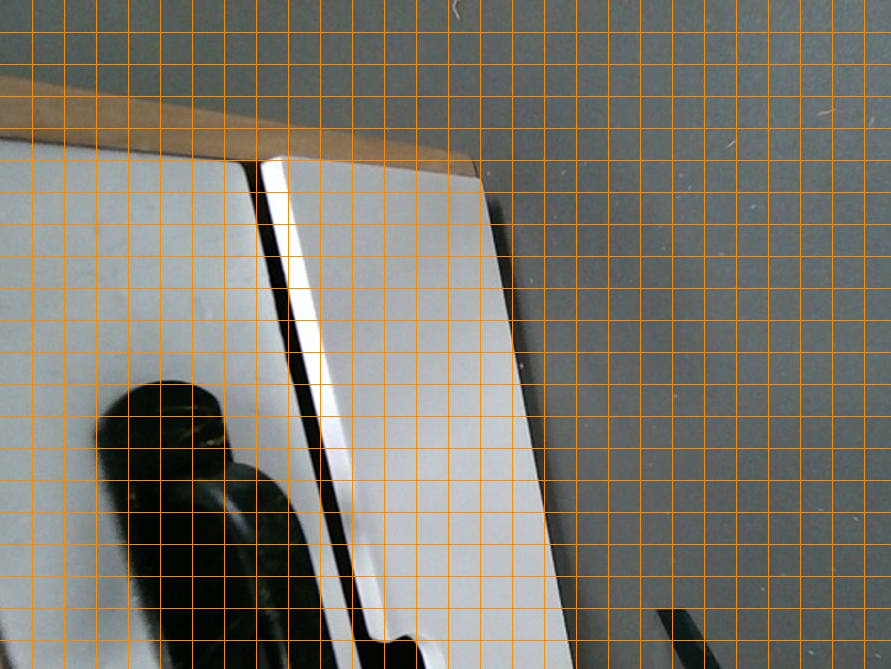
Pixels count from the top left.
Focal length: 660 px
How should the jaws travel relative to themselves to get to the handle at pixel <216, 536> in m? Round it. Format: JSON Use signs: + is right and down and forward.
{"right_m": -0.05, "down_m": -0.04, "forward_m": -0.02}
